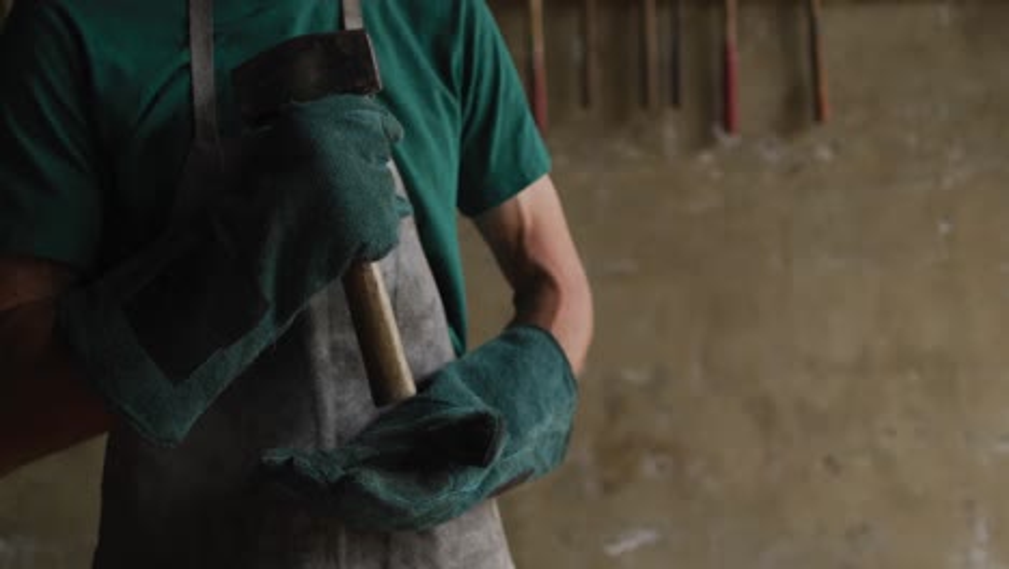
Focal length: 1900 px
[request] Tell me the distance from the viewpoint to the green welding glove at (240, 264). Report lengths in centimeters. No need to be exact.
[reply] about 159 cm
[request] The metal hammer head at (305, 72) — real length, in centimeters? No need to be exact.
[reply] about 12 cm
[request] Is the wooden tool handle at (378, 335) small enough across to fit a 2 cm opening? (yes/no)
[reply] no
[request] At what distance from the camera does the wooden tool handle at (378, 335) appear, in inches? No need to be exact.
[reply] about 66 in
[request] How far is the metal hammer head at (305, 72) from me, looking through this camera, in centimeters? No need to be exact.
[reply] about 166 cm
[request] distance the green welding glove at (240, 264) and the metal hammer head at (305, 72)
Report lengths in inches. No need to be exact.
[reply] about 7 in
